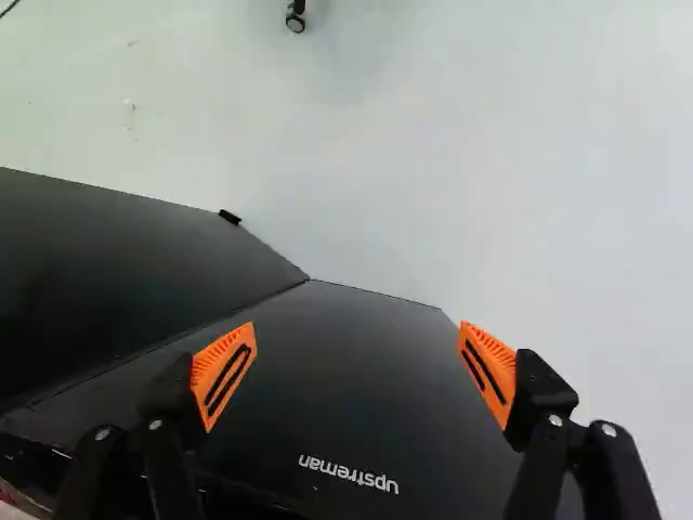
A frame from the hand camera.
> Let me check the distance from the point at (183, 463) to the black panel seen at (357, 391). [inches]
8 inches or so.
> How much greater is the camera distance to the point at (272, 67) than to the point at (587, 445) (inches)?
Around 31 inches deeper.
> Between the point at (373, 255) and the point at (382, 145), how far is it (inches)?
15 inches
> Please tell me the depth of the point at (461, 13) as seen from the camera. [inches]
Somewhere near 32 inches.
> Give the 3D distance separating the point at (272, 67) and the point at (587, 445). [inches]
That's roughly 46 inches.
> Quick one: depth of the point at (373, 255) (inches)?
It's roughly 36 inches from the lens.
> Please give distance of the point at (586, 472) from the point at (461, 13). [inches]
Close to 47 inches.
